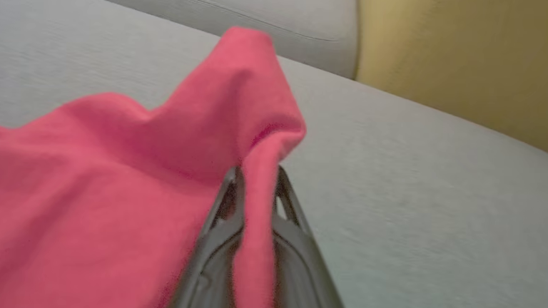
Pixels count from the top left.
Prompt: Could you estimate how far the spot at pixel (384, 128) is from the camera?
Response: 31 centimetres.

Prompt: Could you estimate how far the spot at pixel (502, 35) is from the camera?
Response: 41 centimetres.

Prompt: Could you estimate how far the spot at pixel (137, 75) is from the camera?
Response: 26 centimetres.

Prompt: Could you estimate how far the spot at pixel (451, 61) is from the camera?
Response: 45 centimetres.

